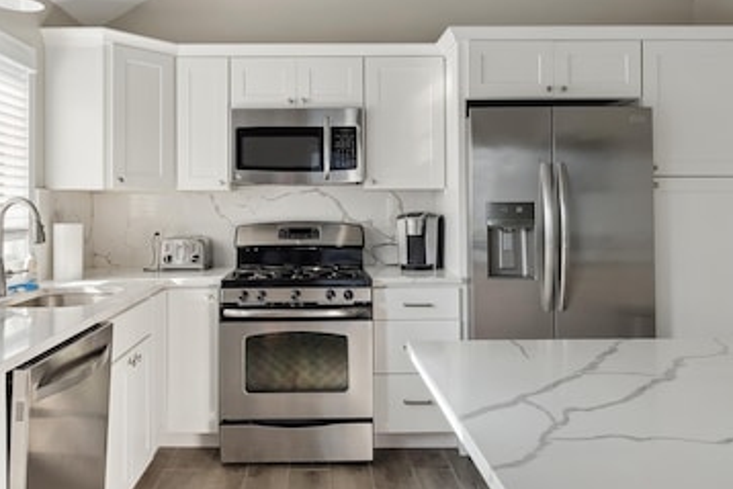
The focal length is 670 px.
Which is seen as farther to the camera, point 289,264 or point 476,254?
point 289,264

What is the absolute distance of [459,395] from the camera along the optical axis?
3.56ft

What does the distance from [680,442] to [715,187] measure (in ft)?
9.22

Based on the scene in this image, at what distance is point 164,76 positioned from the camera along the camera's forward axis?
350cm

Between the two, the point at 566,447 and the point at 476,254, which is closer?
the point at 566,447

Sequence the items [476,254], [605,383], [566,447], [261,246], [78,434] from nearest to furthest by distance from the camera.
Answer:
[566,447] < [605,383] < [78,434] < [476,254] < [261,246]

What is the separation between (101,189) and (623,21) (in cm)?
310

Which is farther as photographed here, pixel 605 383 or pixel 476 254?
pixel 476 254

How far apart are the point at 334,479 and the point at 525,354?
205 centimetres

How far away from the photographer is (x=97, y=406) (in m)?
2.31

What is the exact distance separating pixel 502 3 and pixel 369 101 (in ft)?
3.53

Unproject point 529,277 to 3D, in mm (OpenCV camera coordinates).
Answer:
(772, 149, 3219)

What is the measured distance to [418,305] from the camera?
11.1 ft

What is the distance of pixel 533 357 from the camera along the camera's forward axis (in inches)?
53.1

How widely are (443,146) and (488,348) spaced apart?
2.29 m

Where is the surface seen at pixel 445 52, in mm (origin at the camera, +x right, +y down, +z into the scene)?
(420, -1027, 3508)

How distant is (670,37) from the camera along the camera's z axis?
326cm

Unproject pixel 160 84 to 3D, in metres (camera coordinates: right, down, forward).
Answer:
(-1.09, -0.85, 3.48)

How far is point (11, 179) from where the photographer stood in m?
3.06

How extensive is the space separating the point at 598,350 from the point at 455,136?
205 centimetres

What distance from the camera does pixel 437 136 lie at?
3602mm

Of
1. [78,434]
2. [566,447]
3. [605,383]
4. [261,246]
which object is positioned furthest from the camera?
[261,246]

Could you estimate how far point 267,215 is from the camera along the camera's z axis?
3937 mm
